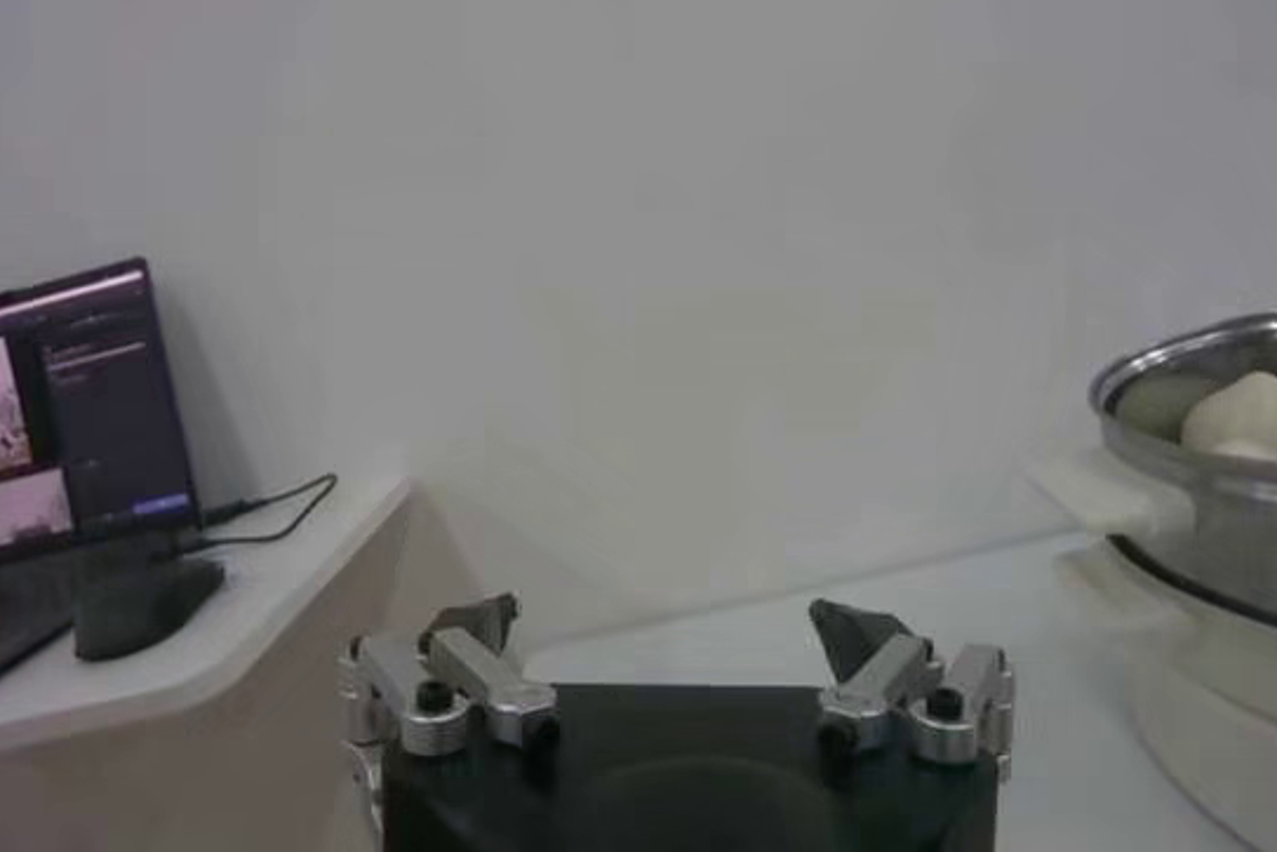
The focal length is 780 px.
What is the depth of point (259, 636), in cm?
46.6
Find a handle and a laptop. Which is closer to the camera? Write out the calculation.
Handle: pixel (1118, 502), depth ≈ 37.0 cm
Laptop: pixel (36, 462), depth ≈ 69.6 cm
Compare the depths: 37.0 < 69.6
Answer: handle
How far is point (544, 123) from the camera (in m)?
0.653
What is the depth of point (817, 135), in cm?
64.6
